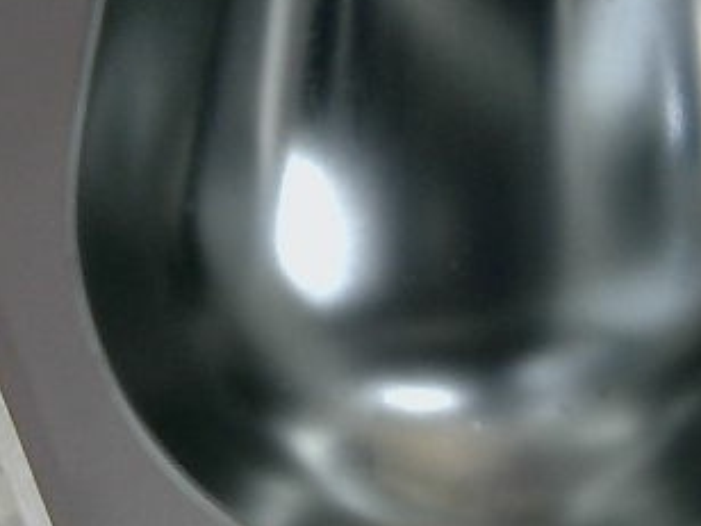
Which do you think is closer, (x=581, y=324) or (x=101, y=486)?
(x=581, y=324)

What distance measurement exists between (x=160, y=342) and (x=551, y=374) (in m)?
0.043

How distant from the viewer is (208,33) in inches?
4.94

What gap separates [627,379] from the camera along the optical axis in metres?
0.113

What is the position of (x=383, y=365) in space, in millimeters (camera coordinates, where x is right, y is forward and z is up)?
(4, 112, -11)

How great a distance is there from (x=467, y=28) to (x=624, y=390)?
0.046m

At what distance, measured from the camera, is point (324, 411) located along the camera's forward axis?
11.1 centimetres

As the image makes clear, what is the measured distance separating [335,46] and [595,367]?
47 millimetres

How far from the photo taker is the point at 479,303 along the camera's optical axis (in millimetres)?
115

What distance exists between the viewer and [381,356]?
0.112 meters

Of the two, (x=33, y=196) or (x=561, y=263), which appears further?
(x=33, y=196)

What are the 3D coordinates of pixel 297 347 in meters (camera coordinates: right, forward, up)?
(-0.006, 0.113, -0.009)

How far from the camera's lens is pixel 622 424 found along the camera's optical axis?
111mm

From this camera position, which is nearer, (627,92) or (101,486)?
(627,92)

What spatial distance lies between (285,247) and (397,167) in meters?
0.016

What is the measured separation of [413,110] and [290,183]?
1.6cm

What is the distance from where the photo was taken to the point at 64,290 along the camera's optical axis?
0.361m

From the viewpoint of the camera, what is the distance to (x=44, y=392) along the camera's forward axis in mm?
368

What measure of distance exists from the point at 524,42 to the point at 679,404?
4.6cm

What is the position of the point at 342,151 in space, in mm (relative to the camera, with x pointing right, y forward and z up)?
(-1, 120, 13)

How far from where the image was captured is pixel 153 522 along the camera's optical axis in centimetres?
37.9
